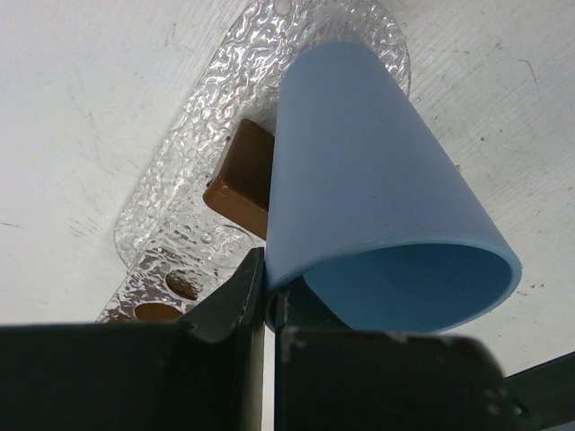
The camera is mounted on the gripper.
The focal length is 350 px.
Q1. Can you tell how far the spot at [126, 95] is from the camera, in centimeters? Roughly is fine. Leave out the unit.
A1. 23

Q2. The spot at [544, 276] or the spot at [517, 24], farther from camera?
A2. spot at [544, 276]

Q3. Tell me the distance from the camera to the spot at [219, 52]. (Unit: centimeters) Roughly is fine. Leave out the unit.
A3. 21

